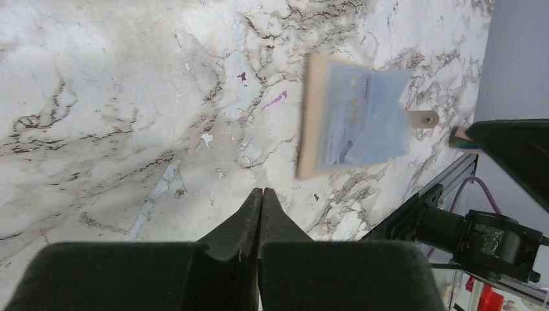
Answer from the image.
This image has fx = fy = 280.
> checking depth order, the point at (39,113) or the point at (309,13) nearer the camera?
The point at (39,113) is closest.
> does the point at (42,241) sit closer to the lens than the point at (345,257) does
(Y/N)
N.
> At what distance from the camera does the point at (477,251) appear? Give it in centimetres.
Its depth is about 37.3 centimetres.
> Quick one: depth of the point at (209,99)? Give it in centimetres.
Roughly 17.1 centimetres from the viewpoint.
> So how far away from us is the point at (78,139) in this picture? Give it in centimetres.
13.0 centimetres from the camera.
> Now find how far the point at (477,251) is from the point at (39,113). Give it in centimetres.
approx 47.3 centimetres
